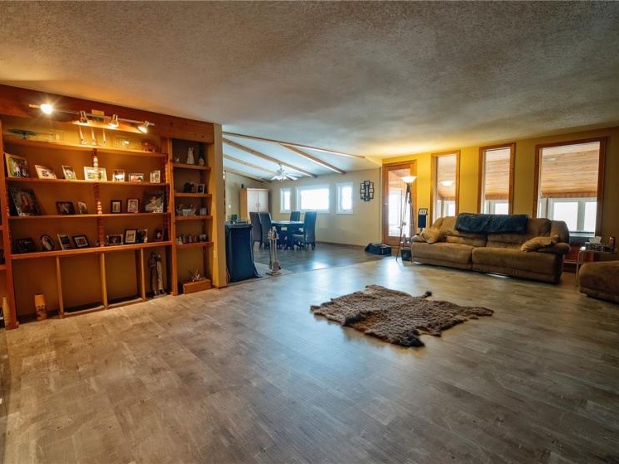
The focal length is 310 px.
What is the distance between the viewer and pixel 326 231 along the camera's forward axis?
947 centimetres

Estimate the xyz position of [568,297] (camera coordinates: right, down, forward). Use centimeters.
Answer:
(308, 79, 379)

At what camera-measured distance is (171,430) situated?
153 cm

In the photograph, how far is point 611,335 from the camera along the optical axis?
106 inches

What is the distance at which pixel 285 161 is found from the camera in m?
8.15

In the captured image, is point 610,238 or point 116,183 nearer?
point 116,183

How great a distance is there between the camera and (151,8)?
1731 millimetres

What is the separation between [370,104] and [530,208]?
3994mm

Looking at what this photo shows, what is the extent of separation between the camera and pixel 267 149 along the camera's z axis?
7.23 metres

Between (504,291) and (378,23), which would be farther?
(504,291)

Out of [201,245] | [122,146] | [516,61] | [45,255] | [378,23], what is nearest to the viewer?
[378,23]

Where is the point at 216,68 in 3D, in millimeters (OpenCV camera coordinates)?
(-771, -1351, 2531)

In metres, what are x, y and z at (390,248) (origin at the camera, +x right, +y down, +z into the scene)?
(1.90, 0.38, 7.34)

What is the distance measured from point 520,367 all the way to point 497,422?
2.39 ft

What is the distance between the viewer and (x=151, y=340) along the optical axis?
8.45ft

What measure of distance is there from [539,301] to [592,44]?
2618 mm

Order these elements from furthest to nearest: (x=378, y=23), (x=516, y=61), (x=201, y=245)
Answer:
(x=201, y=245)
(x=516, y=61)
(x=378, y=23)

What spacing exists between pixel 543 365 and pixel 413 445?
135 centimetres

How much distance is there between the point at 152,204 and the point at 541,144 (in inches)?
248

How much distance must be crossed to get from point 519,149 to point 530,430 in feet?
18.2

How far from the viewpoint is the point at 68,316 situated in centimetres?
317

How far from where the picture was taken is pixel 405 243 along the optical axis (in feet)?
24.4

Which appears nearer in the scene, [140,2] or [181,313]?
[140,2]
